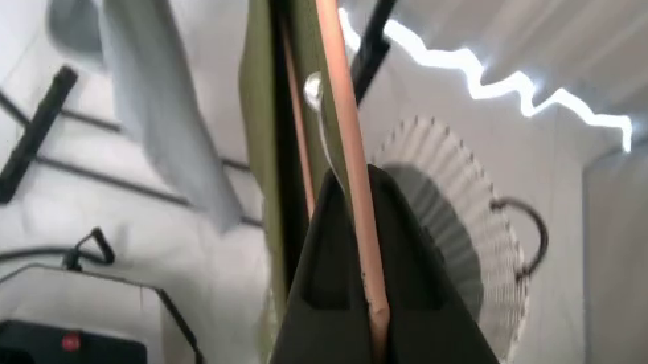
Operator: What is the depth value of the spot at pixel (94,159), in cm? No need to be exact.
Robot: 113cm
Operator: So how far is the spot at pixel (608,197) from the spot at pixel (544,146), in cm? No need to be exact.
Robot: 25cm
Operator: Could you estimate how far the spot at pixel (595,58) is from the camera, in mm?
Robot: 1308mm
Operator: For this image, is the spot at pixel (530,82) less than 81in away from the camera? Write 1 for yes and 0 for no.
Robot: 1
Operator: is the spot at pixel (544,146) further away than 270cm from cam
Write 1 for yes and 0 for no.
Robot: 0
